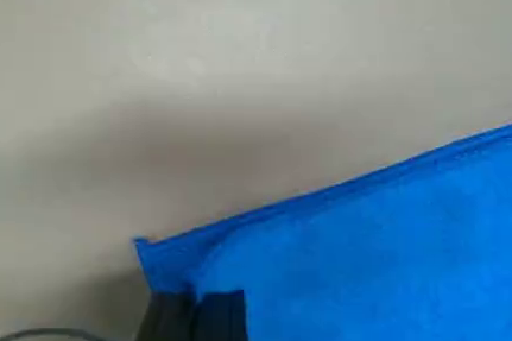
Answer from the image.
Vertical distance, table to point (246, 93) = 0 cm
